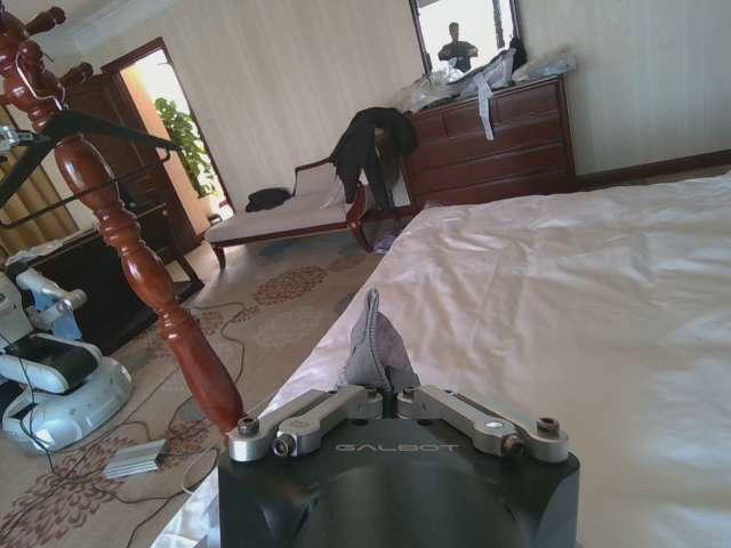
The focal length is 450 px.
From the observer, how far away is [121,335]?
3.255m

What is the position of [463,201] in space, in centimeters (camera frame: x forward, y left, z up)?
(328.0, -75.3, 55.7)

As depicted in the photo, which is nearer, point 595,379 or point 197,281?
point 595,379

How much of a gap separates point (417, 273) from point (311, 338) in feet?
4.266

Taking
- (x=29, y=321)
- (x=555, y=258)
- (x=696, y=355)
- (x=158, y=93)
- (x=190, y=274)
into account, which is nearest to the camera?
(x=696, y=355)

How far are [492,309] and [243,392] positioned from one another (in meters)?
1.562

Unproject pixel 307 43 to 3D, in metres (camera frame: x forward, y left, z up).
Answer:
(3.672, 0.434, 1.930)

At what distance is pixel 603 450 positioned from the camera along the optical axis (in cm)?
65.2

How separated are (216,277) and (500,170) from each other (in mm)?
2592

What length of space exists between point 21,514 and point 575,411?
2.292 meters

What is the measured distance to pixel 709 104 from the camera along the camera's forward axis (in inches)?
112.32

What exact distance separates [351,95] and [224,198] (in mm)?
2030

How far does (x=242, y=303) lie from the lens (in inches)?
130.64

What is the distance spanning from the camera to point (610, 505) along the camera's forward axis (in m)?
0.578

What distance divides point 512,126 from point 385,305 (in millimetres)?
2178

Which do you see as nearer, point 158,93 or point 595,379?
point 595,379

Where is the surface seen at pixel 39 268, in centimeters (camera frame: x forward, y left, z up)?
(280.8, 203.5, 5.4)

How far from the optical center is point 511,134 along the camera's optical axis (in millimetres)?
2936

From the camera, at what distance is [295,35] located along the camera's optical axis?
12.088ft

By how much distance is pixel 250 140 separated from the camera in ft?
14.258

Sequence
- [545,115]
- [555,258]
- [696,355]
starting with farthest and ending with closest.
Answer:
[545,115], [555,258], [696,355]

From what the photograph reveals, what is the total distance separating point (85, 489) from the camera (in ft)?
6.284

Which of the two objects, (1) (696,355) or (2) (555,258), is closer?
(1) (696,355)
